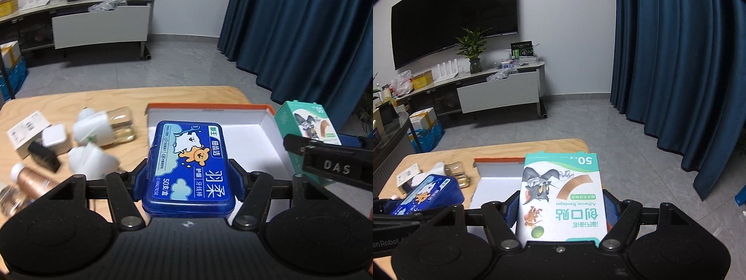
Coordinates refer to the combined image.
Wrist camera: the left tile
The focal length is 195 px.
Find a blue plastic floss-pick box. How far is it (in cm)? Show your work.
Location: (190, 162)
Edge pixels: (147, 168), (228, 169)
Size in pixels = sqrt((228 - 147)^2 + (169 - 168)^2) = 81 px
Physical size ≈ 5.5 cm
Depth = focal length * physical size / size in pixels = 195 * 5.5 / 81 = 13.2 cm
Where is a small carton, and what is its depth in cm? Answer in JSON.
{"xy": [26, 131], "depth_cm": 22.5}
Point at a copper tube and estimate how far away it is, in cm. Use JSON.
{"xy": [33, 180], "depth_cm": 17.4}
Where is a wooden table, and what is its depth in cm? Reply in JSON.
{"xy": [127, 96], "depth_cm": 37.1}
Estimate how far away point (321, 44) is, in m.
0.879
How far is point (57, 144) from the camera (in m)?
0.229
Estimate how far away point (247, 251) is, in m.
0.045
